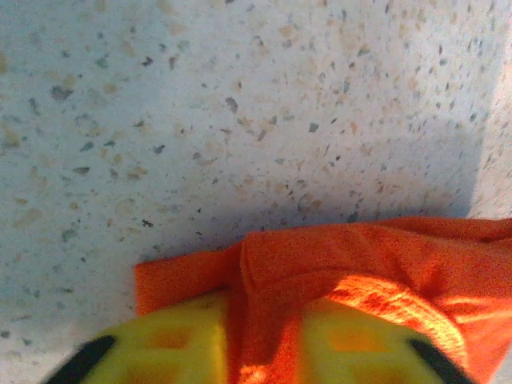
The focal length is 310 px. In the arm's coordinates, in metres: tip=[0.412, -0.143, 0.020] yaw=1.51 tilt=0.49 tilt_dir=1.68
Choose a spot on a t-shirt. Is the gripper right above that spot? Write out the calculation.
T-shirt: at (384, 265)
Going straight down, the gripper lands at: (260, 305)
Offset right in the picture ≈ 0.039 m
Offset up in the picture ≈ 0.008 m
Picture right, in the arm's axes = (cos(yaw), sin(yaw)) = (cos(1.51), sin(1.51)) = (0.061, 0.998)
Picture up, in the arm's axes = (-sin(yaw), cos(yaw)) = (-0.998, 0.061)
Move = offset right × picture right + offset up × picture up = 0.039 × (0.061, 0.998) + 0.008 × (-0.998, 0.061) = (-0.006, 0.039) m
New position = tip + move = (0.412, -0.143) + (-0.006, 0.039) = (0.406, -0.104) m
Length of the move = √((-0.006)² + 0.039²) = 0.039 m
Lined up (within 0.02 m)? 0.039 ≥ 0.02, so no
